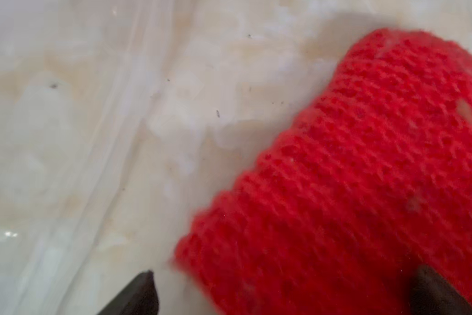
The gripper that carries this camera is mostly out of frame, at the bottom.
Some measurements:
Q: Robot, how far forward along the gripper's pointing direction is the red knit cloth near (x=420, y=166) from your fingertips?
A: 18 mm.
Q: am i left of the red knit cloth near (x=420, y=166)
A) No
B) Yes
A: B
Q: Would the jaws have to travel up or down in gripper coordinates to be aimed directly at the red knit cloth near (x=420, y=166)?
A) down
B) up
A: B
